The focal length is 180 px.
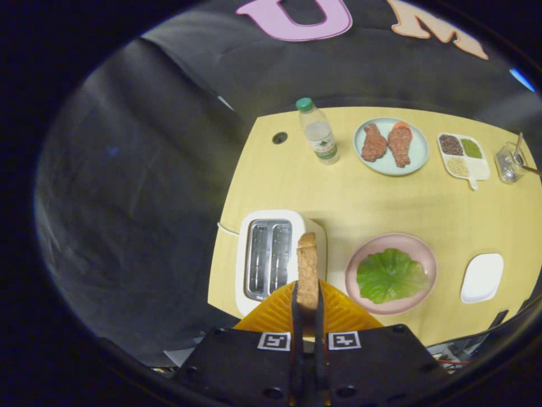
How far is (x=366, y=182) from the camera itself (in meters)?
0.41

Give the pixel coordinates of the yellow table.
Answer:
[351,198]

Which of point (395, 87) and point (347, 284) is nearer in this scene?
point (347, 284)

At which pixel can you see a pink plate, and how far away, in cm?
[420, 257], 27.8 cm

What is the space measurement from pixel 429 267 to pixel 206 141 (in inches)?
33.40

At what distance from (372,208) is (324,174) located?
0.17 metres

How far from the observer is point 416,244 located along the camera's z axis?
28.6cm

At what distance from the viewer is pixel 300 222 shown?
274 millimetres

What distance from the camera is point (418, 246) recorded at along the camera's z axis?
28.4 cm

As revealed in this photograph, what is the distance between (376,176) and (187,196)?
654mm

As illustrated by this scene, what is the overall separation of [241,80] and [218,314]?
1294mm

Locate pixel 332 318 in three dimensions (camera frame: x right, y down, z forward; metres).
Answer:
(0.030, 0.073, 0.080)

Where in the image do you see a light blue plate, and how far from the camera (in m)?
[420,149], 0.348 m

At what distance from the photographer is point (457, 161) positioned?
0.28 metres

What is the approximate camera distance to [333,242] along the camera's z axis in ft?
1.30

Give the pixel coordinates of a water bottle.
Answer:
[318,133]

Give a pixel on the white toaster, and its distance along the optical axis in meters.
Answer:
(266,257), 0.288 meters

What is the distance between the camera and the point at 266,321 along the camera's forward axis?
0.08 metres

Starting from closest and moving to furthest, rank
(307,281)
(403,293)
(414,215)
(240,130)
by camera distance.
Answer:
(307,281) → (403,293) → (414,215) → (240,130)

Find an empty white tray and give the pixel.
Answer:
(482, 278)

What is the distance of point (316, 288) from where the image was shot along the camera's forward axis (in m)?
0.11

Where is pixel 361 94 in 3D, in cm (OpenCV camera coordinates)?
(29.6, -46.1, 50.0)

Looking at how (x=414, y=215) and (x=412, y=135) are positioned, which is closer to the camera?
(x=414, y=215)
